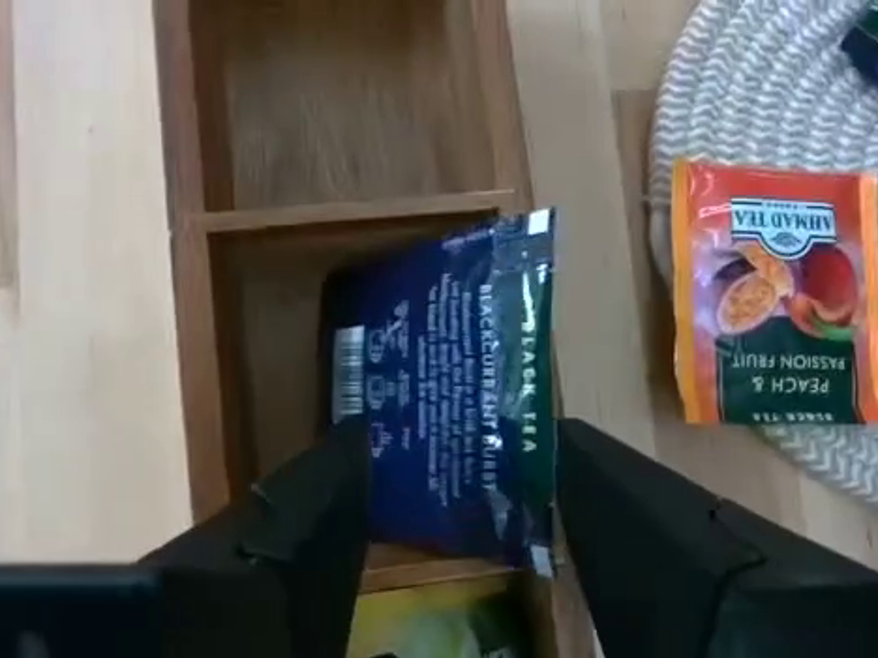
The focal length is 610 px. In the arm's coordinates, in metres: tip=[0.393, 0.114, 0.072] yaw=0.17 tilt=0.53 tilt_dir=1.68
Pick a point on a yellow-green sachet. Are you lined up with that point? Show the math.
Yellow-green sachet: pixel (426, 640)
Going straight down, the gripper lands at: (470, 448)
Error right in the image ~ -0.008 m
Error up in the image ~ -0.037 m
Image right, in the arm's axes = (cos(yaw), sin(yaw)) = (cos(0.17), sin(0.17)) = (0.986, 0.169)
Image up, in the arm's axes = (-sin(yaw), cos(yaw)) = (-0.169, 0.986)
Move = error right * image right + error up * image up = -0.008 * (0.986, 0.169) + (-0.037) * (-0.169, 0.986) = (-0.002, -0.038) m
Target = tip + move = (0.393, 0.114) + (-0.002, -0.038) = (0.391, 0.076) m
Distance to move = sqrt((-0.002)**2 + (-0.038)**2) = 0.038 m
Lined up (within 0.02 m)? 0.038 >= 0.02, so no
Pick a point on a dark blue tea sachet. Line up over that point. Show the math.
Dark blue tea sachet: pixel (445, 396)
Going straight down, the gripper lands at: (470, 448)
Error right in the image ~ -0.004 m
Error up in the image ~ 0.011 m
Image right, in the arm's axes = (cos(yaw), sin(yaw)) = (cos(0.17), sin(0.17)) = (0.986, 0.169)
Image up, in the arm's axes = (-sin(yaw), cos(yaw)) = (-0.169, 0.986)
Move = error right * image right + error up * image up = -0.004 * (0.986, 0.169) + 0.011 * (-0.169, 0.986) = (-0.006, 0.010) m
Target = tip + move = (0.393, 0.114) + (-0.006, 0.010) = (0.387, 0.124) m
Distance to move = sqrt((-0.006)**2 + 0.010**2) = 0.012 m
Lined up before moving (within 0.02 m)? 0.012 < 0.02, so yes
